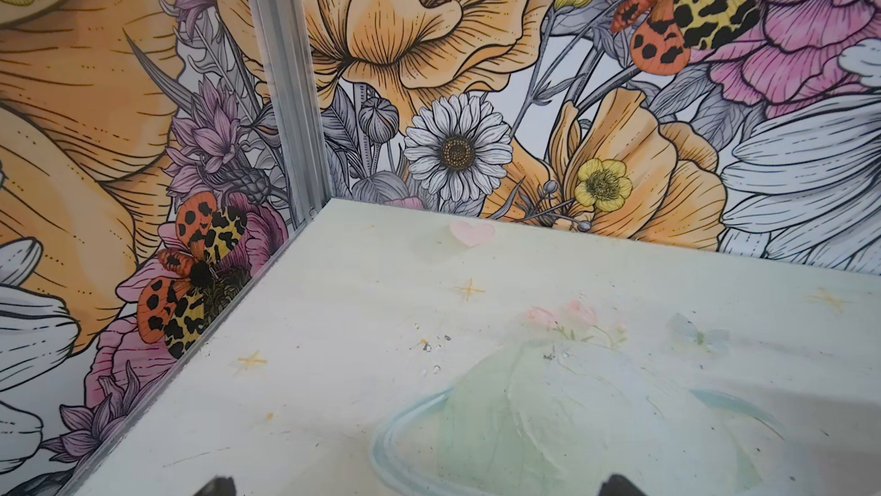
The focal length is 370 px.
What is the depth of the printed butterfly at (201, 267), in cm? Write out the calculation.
True span ≈ 13.5 cm
Opposite edges: (165, 342), (232, 207)
Span in the image = √((232 − 165)² + (342 − 207)²) = 151 px
Depth = focal length × true span / span in the image = 370 × 13.5 / 151 = 33.1 cm
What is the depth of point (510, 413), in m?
0.257
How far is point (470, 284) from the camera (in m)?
0.357
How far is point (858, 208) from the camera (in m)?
0.358
